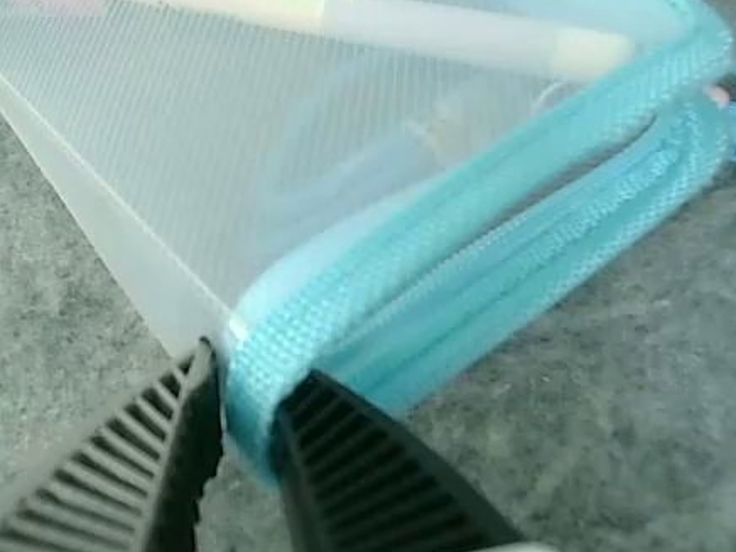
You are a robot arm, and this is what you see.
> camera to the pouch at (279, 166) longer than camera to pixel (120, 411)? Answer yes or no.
Yes
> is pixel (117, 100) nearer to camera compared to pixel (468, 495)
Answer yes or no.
No
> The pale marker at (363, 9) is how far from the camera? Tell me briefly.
Around 18.1 cm.
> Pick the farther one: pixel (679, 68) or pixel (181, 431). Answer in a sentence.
It's pixel (679, 68).
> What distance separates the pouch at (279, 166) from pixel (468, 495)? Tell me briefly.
Just about 9.4 cm.
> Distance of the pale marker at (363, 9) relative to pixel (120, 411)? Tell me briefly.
Around 11.7 cm.
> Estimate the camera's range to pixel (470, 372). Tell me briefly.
16.1 cm or so.
